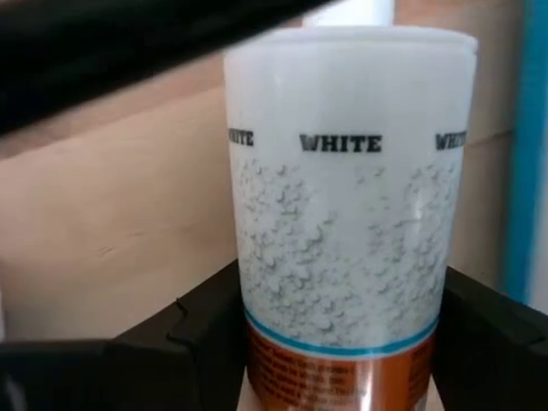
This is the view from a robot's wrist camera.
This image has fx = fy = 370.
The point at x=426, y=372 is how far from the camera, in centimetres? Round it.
8 cm from the camera.
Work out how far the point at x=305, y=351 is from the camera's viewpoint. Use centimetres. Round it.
Its depth is about 7 cm.
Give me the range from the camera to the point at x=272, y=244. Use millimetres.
65 mm from the camera.
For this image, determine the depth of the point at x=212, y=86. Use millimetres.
I'd say 108 mm.
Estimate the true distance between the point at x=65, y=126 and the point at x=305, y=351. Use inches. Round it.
It comes to 3 in.
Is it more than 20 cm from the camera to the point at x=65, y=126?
no
